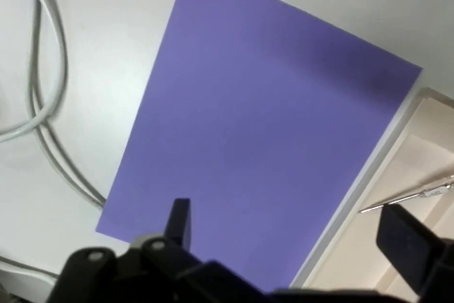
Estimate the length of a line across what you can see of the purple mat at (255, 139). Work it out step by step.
Actual size: about 26.3 cm
Endpoints: (142, 100), (357, 175)
Size in the image = sqrt((357 - 142)^2 + (175 - 100)^2) = 228 px
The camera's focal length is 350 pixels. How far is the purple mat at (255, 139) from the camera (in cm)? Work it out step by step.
Depth = focal length * actual size / size in the image = 350 * 26.3 / 228 = 40.4 cm
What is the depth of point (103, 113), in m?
0.420
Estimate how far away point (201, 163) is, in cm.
42.3
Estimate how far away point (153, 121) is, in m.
0.414
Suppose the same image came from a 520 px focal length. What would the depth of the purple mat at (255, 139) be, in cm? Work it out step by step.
Depth = focal length * actual size / size in the image = 520 * 26.3 / 228 = 60.0 cm
